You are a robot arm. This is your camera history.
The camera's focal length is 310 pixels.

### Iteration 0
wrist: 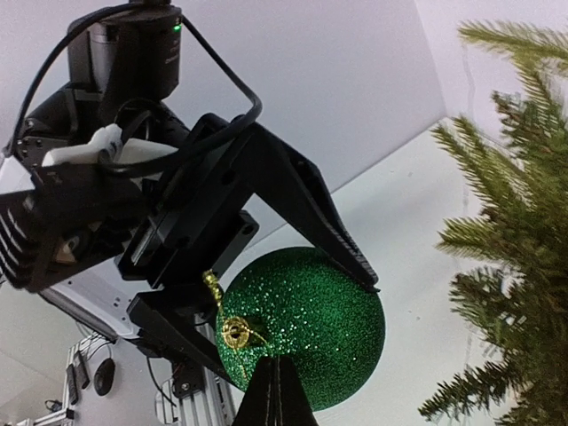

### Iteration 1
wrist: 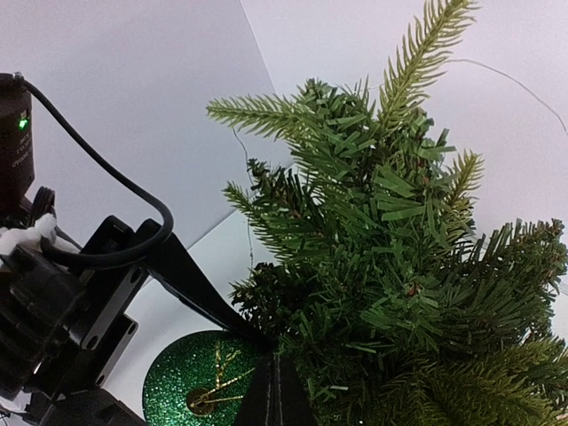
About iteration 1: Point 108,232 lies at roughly 133 millimeters from the camera.
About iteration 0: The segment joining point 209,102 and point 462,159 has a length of 442 millimeters.
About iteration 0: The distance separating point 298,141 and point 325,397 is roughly 541 millimeters.
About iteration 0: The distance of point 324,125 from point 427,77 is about 282 millimeters.
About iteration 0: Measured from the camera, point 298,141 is 598 millimeters away.
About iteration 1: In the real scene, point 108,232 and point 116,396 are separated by 527 millimeters, point to point.
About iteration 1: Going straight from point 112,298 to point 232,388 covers 68 millimeters.
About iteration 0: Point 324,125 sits 593 millimeters from the camera.
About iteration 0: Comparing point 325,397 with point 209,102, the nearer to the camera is point 325,397.
